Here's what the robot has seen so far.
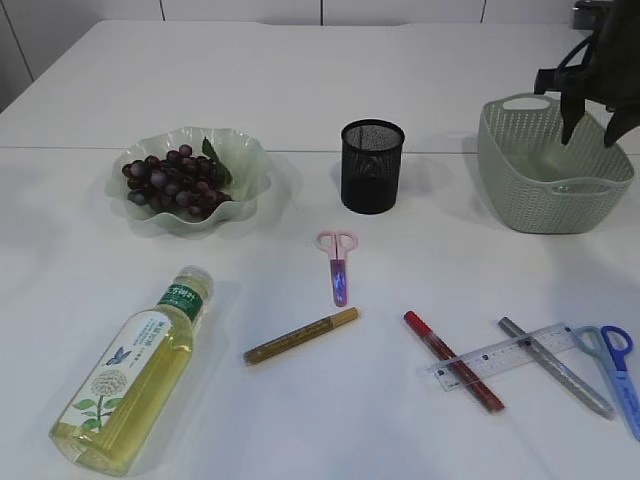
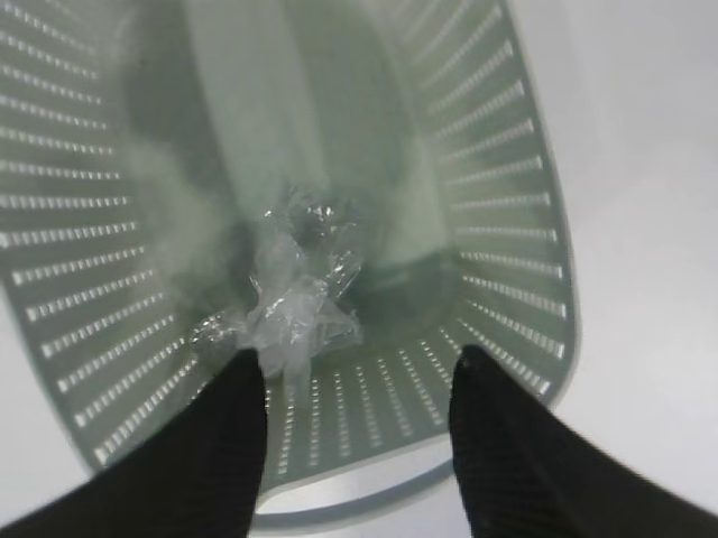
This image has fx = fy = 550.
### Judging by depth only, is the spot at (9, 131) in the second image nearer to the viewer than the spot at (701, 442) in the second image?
yes

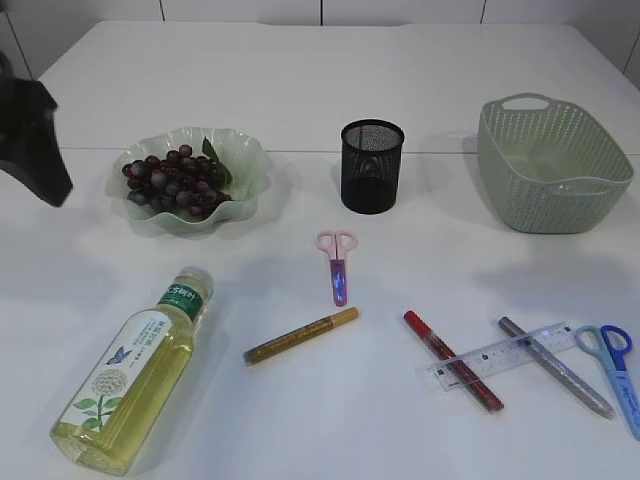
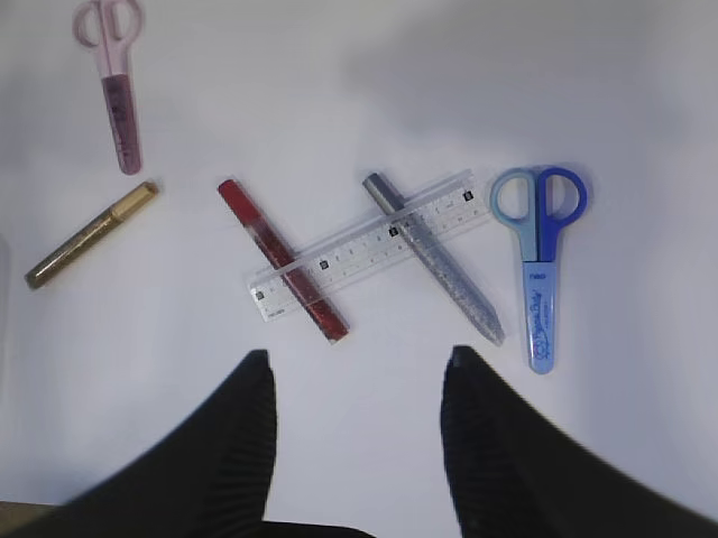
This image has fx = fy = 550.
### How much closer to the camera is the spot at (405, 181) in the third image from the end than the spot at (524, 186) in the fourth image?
0.082 m

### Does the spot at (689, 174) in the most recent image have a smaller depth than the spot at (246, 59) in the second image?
no

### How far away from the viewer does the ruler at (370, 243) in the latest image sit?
approx. 0.343 m

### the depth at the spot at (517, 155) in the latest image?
approx. 0.330 m

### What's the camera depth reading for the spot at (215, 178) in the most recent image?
approx. 0.382 m

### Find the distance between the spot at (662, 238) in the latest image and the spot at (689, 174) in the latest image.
approx. 0.038 m

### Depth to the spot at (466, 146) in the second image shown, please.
approx. 0.221 m

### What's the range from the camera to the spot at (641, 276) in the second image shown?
approx. 0.256 m

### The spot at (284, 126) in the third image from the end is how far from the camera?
approx. 0.245 m

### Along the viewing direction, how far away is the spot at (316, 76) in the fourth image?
approx. 0.357 m

